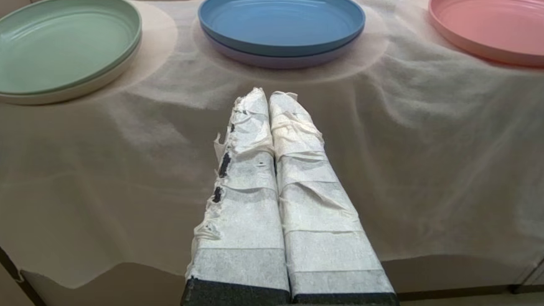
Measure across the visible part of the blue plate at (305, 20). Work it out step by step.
Real span: about 19.3 cm
Edges: (200, 20), (364, 20)
Span in pixels = 364 - 200 = 164 px
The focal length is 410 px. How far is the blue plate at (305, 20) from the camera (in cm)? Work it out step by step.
Depth = focal length * real span / span in pixels = 410 * 19.3 / 164 = 48.2 cm
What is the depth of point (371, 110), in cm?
43.1
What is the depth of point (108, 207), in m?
0.43
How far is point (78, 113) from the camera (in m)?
0.40
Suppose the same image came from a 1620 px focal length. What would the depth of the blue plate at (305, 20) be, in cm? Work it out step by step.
Depth = focal length * real span / span in pixels = 1620 * 19.3 / 164 = 190.6 cm
